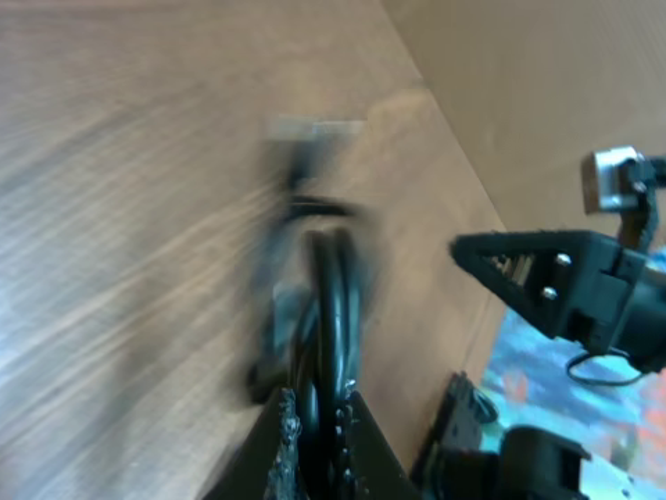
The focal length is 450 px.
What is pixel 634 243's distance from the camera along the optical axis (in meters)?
0.271

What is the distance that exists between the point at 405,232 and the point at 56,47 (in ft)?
1.547

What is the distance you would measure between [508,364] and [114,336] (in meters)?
1.041

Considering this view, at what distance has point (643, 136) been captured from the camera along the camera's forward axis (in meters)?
0.744

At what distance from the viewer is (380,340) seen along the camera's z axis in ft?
1.819

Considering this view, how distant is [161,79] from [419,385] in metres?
0.467

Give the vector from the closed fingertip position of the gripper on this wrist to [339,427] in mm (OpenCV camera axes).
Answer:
(4, 0, -9)

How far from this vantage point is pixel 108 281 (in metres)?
0.345

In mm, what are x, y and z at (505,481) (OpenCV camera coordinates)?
(160, 214, 417)

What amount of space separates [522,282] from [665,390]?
3.208 ft

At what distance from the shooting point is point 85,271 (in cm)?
33.5

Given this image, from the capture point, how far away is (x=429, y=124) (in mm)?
825

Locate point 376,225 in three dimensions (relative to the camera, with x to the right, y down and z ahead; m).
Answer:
(0.059, -0.033, 0.618)

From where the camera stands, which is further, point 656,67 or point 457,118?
point 457,118

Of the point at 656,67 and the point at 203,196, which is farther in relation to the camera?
the point at 656,67

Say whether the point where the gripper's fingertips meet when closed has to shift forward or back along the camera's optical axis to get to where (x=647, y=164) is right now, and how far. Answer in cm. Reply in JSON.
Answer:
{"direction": "forward", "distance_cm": 18.5}

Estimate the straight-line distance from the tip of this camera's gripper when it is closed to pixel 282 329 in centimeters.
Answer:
36.2

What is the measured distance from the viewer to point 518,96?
802mm

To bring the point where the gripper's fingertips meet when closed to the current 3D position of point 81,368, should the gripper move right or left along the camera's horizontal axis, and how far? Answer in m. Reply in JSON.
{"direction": "left", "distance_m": 0.176}

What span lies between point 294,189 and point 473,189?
1.568 feet

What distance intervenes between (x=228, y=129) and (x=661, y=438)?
118.4cm

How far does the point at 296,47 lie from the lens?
0.605 m

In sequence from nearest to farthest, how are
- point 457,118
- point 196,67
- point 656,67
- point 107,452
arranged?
point 107,452, point 196,67, point 656,67, point 457,118

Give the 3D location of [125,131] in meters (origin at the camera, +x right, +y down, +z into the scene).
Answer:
(-0.182, -0.104, 0.391)

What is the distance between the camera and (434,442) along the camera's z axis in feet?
1.819

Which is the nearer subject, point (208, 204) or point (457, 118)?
point (208, 204)

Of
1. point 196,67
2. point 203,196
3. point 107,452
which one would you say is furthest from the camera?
point 196,67
